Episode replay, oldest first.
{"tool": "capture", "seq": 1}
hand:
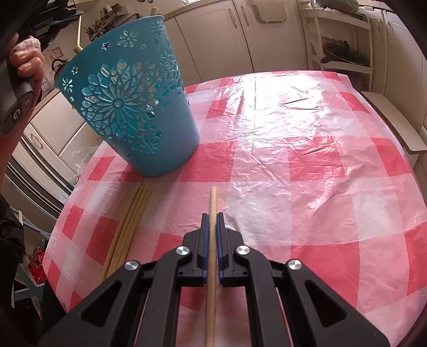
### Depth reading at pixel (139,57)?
About 9.2 centimetres from the camera.

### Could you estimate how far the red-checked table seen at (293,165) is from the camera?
Close to 13.9 centimetres.

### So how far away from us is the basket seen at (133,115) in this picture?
That's 12.3 centimetres.

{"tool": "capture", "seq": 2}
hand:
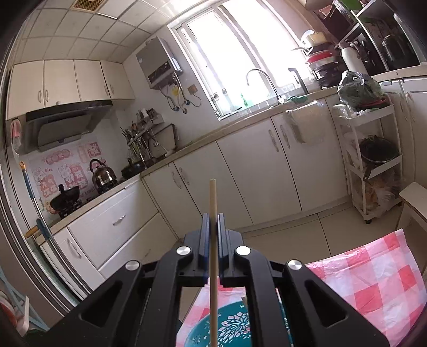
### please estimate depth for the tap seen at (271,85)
It's about 112.9 centimetres away.

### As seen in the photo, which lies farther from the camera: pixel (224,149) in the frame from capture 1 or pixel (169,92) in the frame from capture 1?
Pixel (224,149) in the frame from capture 1.

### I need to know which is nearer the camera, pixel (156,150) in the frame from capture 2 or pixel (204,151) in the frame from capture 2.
Pixel (204,151) in the frame from capture 2 is closer to the camera.

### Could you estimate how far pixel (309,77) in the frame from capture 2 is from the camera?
Around 110.7 centimetres.

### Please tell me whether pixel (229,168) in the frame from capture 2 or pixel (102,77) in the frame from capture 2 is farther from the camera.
Pixel (102,77) in the frame from capture 2 is further away.

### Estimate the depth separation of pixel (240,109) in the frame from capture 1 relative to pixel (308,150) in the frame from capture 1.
Around 8.0 centimetres, I think.

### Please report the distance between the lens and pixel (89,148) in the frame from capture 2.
It's roughly 140.4 centimetres from the lens.

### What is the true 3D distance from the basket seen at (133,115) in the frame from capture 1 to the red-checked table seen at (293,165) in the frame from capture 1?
They're about 15.1 centimetres apart.

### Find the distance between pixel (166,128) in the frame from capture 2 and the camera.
Pixel (166,128) in the frame from capture 2 sits about 167.0 centimetres away.

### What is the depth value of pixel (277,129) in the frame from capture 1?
About 17.6 centimetres.

